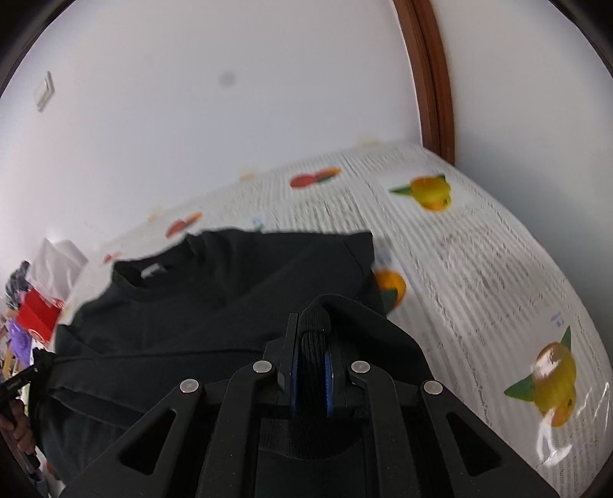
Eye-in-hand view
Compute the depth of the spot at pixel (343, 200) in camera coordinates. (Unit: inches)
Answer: 11.0 inches.
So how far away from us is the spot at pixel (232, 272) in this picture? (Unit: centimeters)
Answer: 21.9 centimeters.
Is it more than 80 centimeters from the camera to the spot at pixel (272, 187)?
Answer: No.
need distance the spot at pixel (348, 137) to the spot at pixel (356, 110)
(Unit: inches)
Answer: 2.3 inches.
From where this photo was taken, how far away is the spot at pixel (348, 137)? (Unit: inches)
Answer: 15.9 inches.
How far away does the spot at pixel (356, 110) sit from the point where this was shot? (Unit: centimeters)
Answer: 36.8 centimeters.
